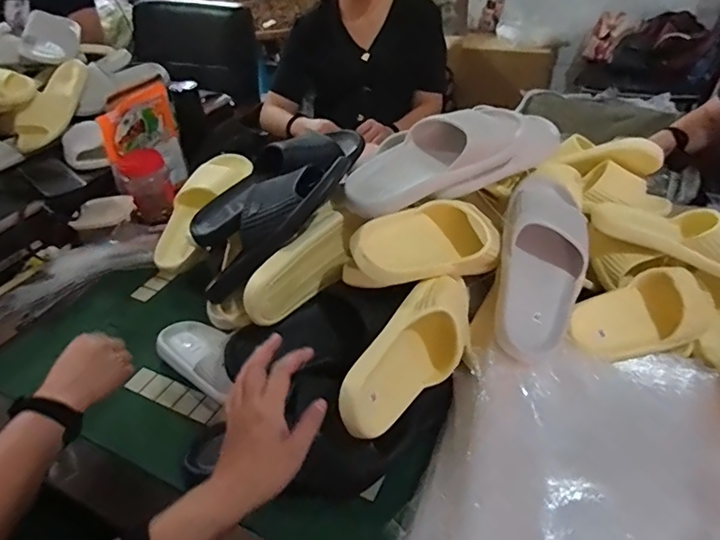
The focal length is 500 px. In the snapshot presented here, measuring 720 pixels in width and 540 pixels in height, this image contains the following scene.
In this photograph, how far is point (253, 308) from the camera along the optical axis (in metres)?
0.563

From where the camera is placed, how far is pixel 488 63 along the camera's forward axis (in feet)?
6.786

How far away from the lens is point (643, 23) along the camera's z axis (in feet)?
6.241

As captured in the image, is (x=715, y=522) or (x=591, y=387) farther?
(x=591, y=387)

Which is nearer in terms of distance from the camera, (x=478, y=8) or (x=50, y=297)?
(x=50, y=297)

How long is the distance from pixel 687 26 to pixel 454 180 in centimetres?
172.1

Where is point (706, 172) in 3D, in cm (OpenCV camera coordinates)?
(75.8, -21.3, 109.0)

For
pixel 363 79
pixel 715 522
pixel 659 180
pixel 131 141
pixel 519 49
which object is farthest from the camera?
pixel 519 49

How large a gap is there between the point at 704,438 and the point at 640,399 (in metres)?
0.070

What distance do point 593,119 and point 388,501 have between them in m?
1.145

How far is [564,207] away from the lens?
617 millimetres

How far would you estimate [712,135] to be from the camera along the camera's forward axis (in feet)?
3.484

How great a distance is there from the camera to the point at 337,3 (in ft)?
4.093

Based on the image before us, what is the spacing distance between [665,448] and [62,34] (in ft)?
4.631

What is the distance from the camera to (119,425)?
0.681 meters

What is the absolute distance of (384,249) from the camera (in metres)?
0.567

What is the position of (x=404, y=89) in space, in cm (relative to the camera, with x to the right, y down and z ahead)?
(11.5, -46.4, 128.0)

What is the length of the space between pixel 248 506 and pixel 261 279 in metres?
0.239

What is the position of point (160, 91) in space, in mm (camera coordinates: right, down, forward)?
(-416, -372, 1038)

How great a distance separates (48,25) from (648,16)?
2068mm

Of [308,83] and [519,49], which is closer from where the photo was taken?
[308,83]

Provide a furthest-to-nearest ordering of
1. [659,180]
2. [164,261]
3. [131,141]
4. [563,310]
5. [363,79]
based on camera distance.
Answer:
[363,79], [659,180], [131,141], [164,261], [563,310]

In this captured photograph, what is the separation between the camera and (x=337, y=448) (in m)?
0.543
